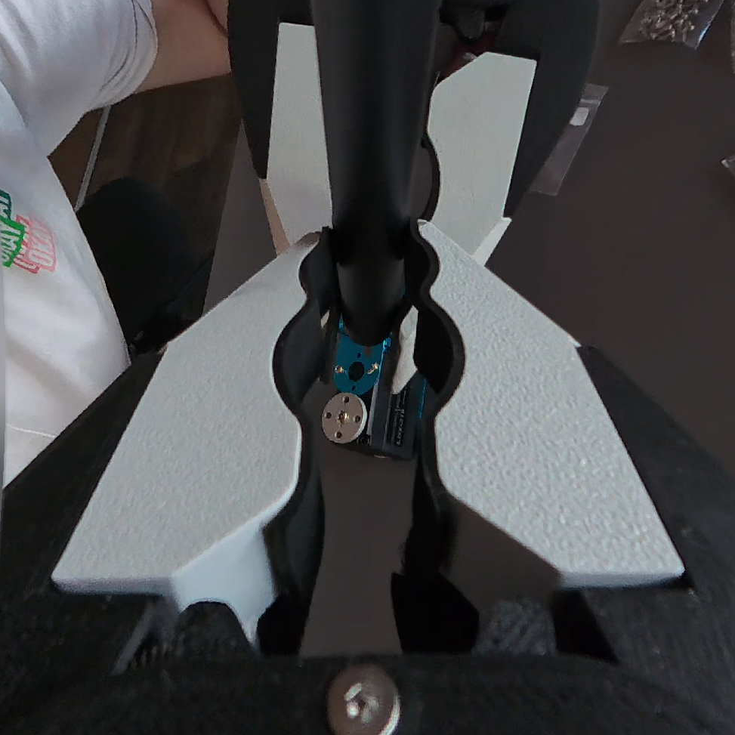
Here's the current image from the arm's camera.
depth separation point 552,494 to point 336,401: 178 mm
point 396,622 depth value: 272 mm
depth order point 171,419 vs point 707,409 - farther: point 707,409
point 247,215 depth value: 395 mm
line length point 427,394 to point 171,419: 214 mm
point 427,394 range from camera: 292 mm
